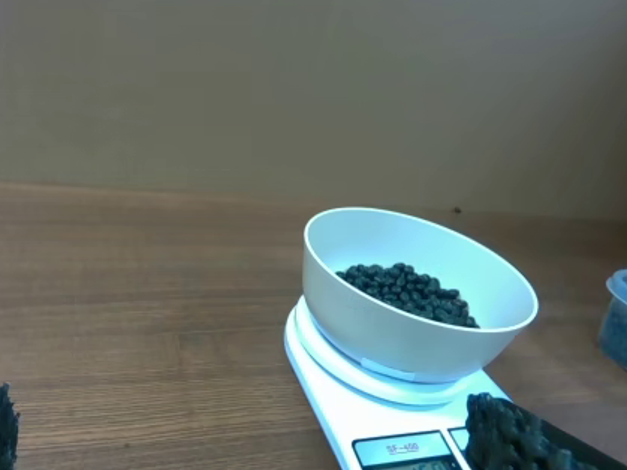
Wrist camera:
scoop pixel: not in frame
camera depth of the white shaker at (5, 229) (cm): not in view
bowl visible: yes
